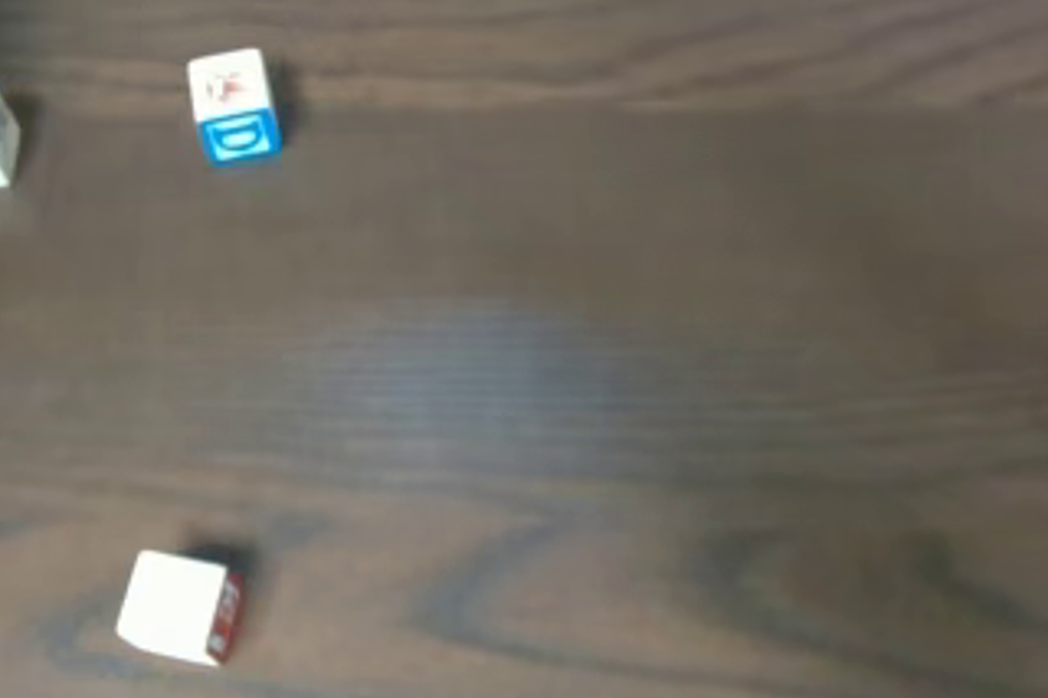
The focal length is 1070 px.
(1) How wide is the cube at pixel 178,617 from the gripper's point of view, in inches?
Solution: About 1.5 in.
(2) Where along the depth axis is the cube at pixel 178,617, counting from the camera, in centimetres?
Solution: Estimated at 35.2 cm.
